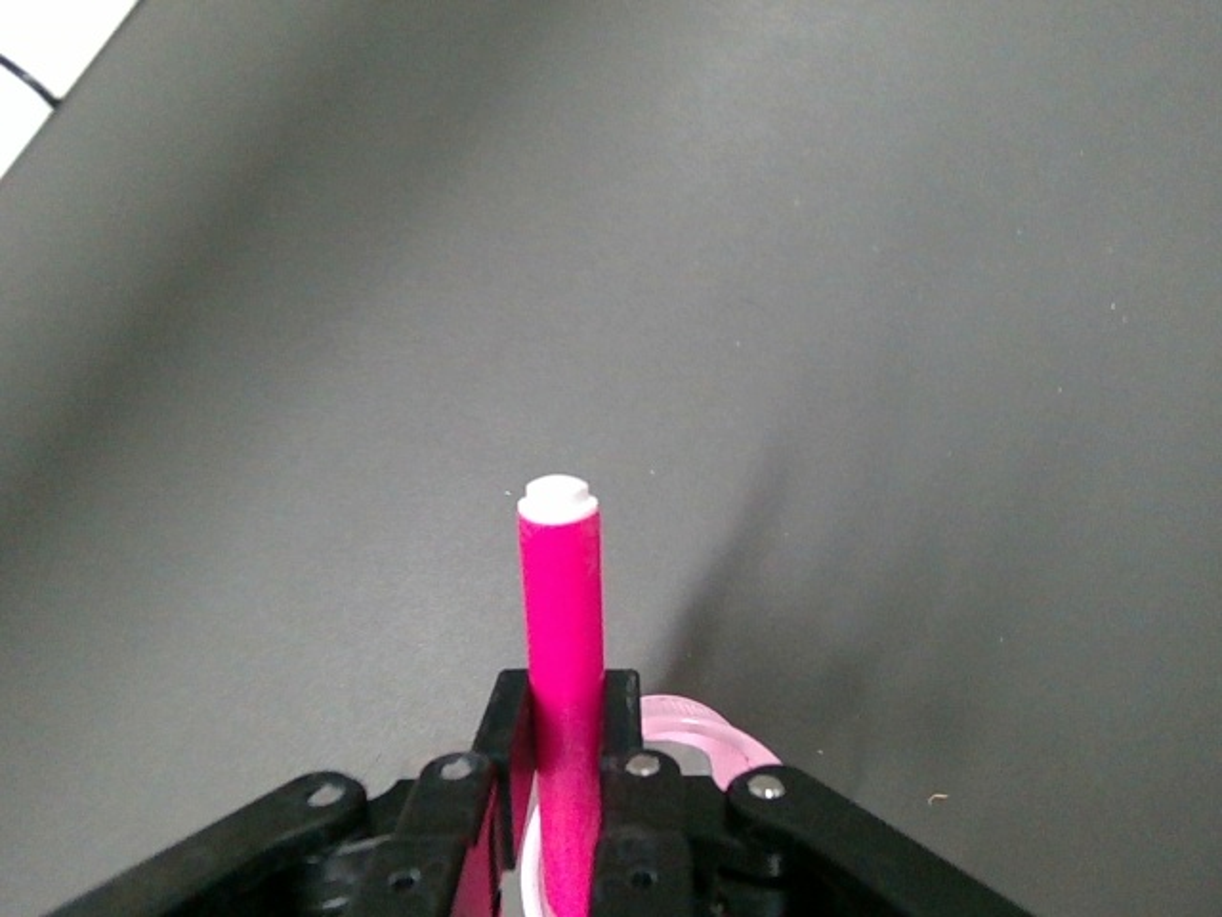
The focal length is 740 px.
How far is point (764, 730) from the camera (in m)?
0.314
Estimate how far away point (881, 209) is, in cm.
35.9
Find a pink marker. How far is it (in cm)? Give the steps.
Pixel: (558, 511)
Edge pixels: (533, 697), (600, 693)
Span in pixels = sqrt((600 - 533)**2 + (697 - 693)**2) = 67 px
Actual span ~ 1.3 cm
Depth = focal length * actual span / span in pixels = 740 * 1.3 / 67 = 14.4 cm
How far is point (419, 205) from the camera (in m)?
0.368
